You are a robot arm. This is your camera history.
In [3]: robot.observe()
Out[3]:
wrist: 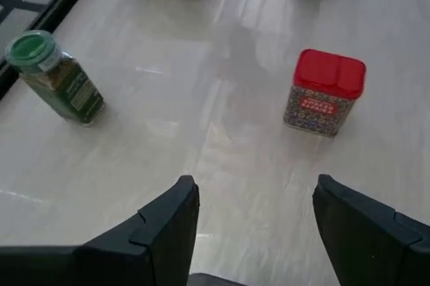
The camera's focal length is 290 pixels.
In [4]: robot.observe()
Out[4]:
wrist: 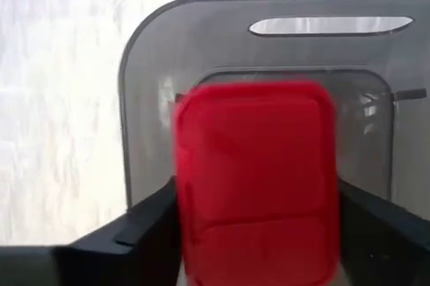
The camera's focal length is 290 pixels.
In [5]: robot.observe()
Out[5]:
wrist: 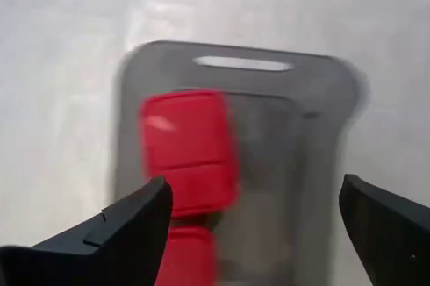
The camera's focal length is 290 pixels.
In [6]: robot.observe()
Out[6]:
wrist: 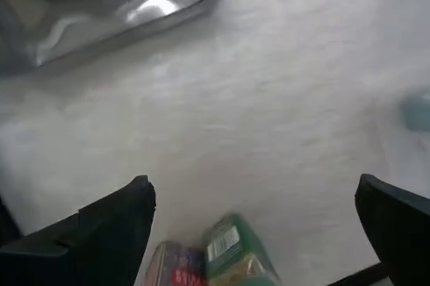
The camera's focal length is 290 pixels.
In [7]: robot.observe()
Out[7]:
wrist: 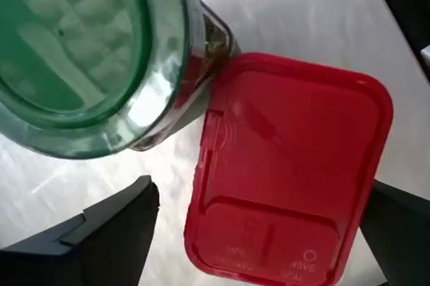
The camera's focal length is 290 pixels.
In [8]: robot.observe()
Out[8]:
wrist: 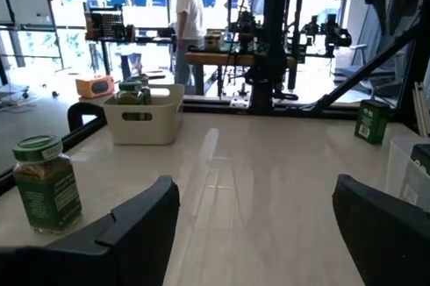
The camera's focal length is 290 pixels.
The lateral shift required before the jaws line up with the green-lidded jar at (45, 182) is 8.3 in left.
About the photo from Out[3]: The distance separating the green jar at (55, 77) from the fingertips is 10.8 in.
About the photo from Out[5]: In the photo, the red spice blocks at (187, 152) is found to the left of the gripper.
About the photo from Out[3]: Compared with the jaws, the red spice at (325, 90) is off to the right.
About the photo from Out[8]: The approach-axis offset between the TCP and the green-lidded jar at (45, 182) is 7.0 in.
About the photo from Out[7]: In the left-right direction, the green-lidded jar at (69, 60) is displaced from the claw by 1.5 in left.
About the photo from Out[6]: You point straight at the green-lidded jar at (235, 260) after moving 0.2 in left and 3.3 in down.
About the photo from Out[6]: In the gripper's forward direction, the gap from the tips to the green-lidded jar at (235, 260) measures 2.1 in.
